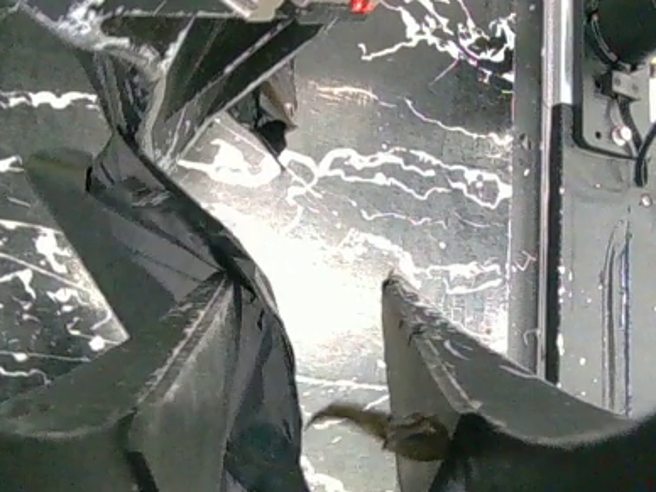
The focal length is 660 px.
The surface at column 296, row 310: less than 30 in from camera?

yes

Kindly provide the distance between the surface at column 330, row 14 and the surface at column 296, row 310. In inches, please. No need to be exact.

10

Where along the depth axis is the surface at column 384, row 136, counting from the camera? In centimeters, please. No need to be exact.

42

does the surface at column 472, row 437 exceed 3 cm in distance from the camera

yes

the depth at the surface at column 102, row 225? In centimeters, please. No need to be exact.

18

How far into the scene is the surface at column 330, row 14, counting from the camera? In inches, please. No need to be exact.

6

